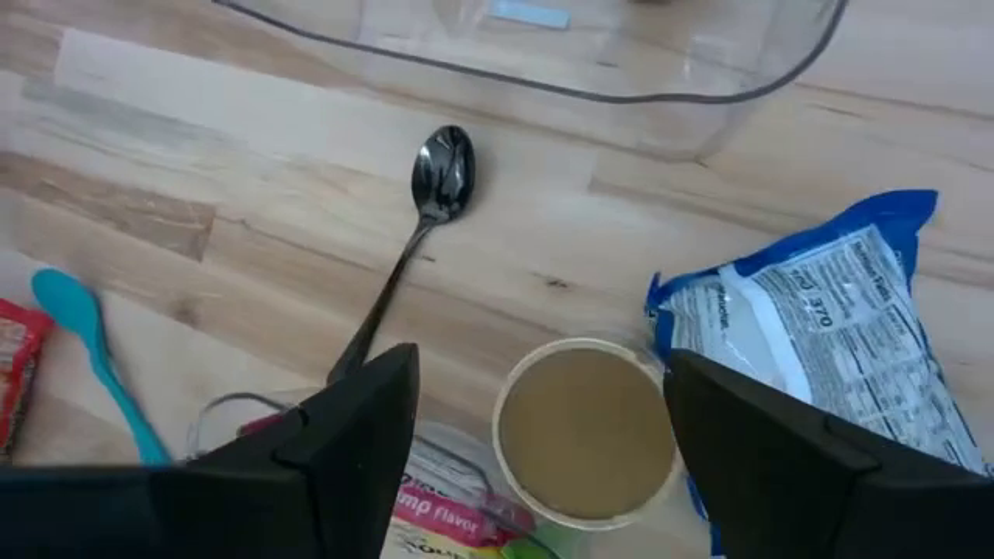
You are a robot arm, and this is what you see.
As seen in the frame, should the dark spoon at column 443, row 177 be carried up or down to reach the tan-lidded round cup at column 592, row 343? down
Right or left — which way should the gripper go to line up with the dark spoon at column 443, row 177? left
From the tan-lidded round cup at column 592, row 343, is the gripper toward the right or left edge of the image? left
